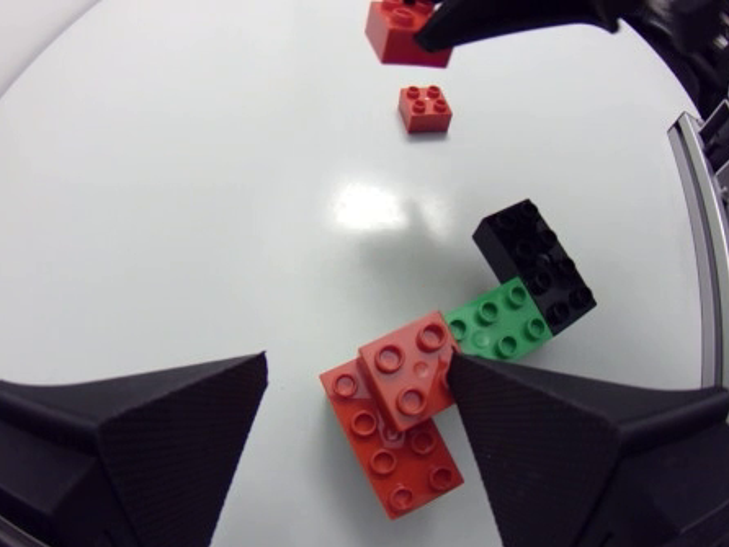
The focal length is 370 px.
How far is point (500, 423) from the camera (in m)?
0.082
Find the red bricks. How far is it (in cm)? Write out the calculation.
Location: (398, 415)
Edge pixels: (374, 393), (458, 351)
Size in pixels = √((458 - 374)² + (393 - 351)²) = 94 px
Real size ≈ 3.1 cm
Depth = focal length × real size / size in pixels = 370 × 3.1 / 94 = 12.2 cm
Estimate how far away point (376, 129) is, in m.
0.257
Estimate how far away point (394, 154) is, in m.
0.248
